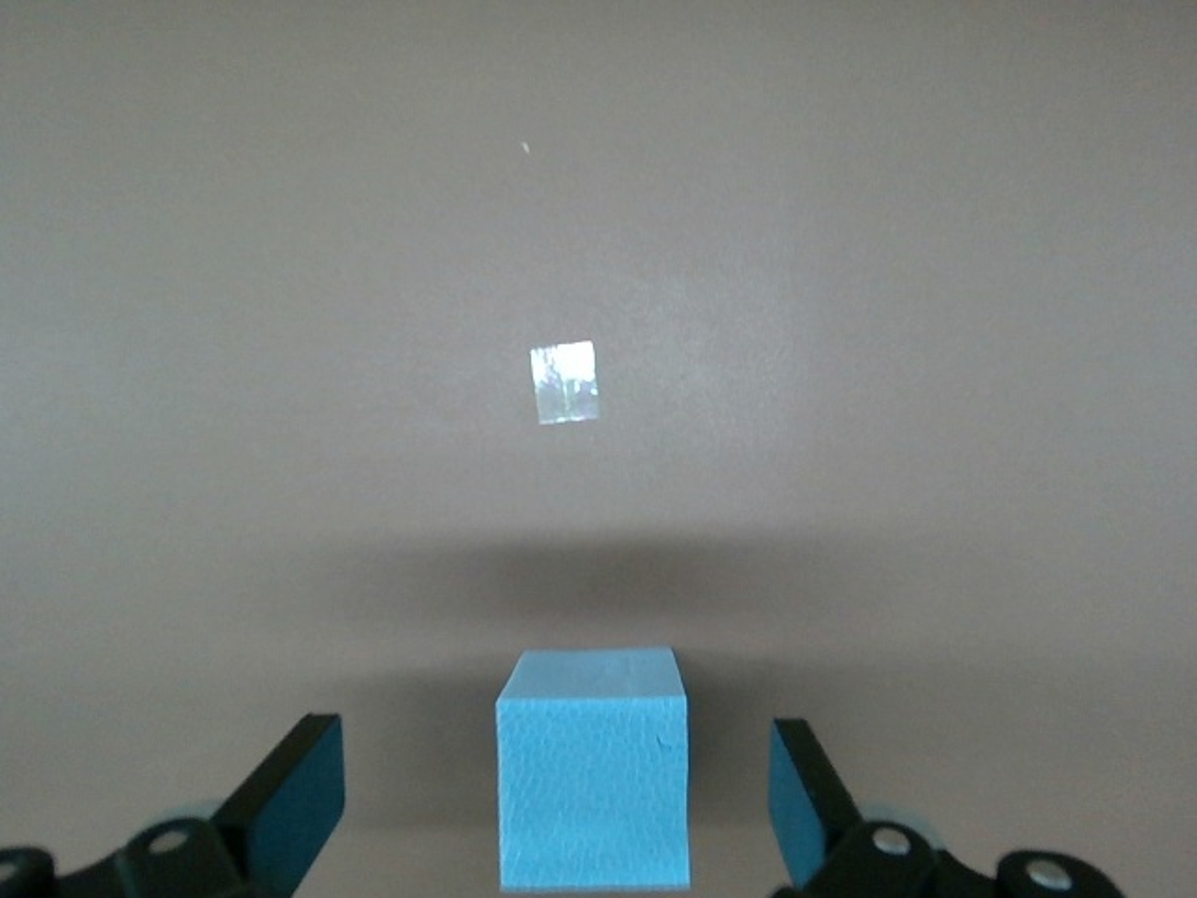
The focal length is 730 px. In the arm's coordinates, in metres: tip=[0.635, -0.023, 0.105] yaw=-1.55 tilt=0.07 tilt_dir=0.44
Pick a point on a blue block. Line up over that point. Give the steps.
Blue block: pixel (591, 721)
Going straight down, the gripper lands at: (588, 610)
Error right in the picture ~ 0.005 m
Error up in the picture ~ -0.017 m
Picture right, in the arm's axes = (cos(yaw), sin(yaw)) = (cos(-1.55), sin(-1.55)) = (0.021, -1.000)
Picture up, in the arm's axes = (-sin(yaw), cos(yaw)) = (1.000, 0.021)
Move = error right * picture right + error up * picture up = 0.005 * (0.021, -1.000) + (-0.017) * (1.000, 0.021) = (-0.017, -0.005) m
Target = tip + move = (0.635, -0.023) + (-0.017, -0.005) = (0.618, -0.028) m
Length of the move = sqrt((-0.017)**2 + (-0.005)**2) = 0.018 m
Lined up already (within 0.02 m)? 0.018 < 0.02, so yes
